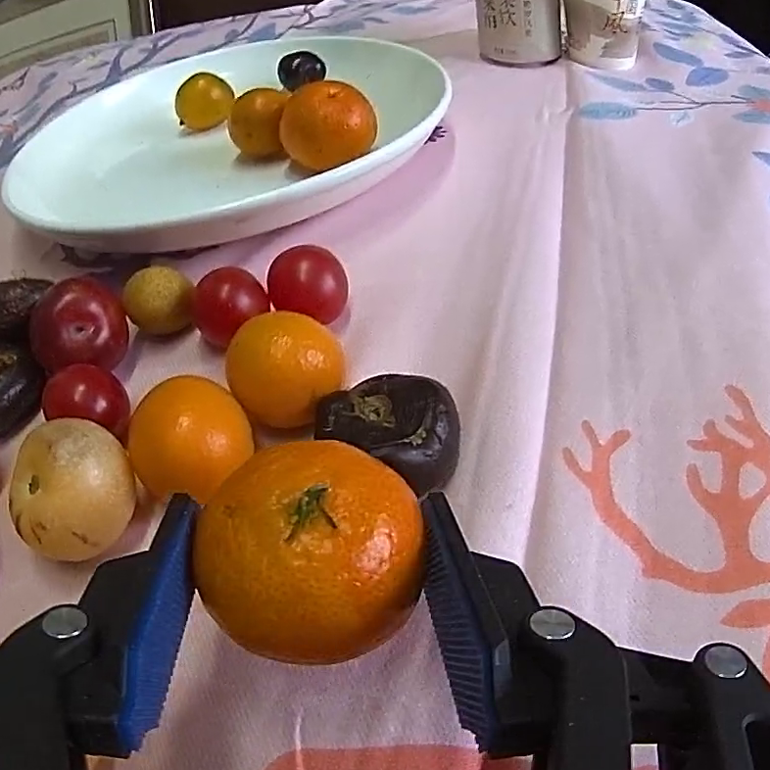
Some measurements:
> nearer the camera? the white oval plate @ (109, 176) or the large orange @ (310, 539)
the large orange
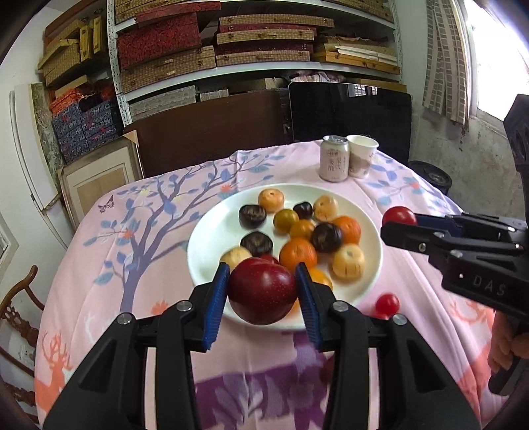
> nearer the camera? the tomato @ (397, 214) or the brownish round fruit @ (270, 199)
the tomato
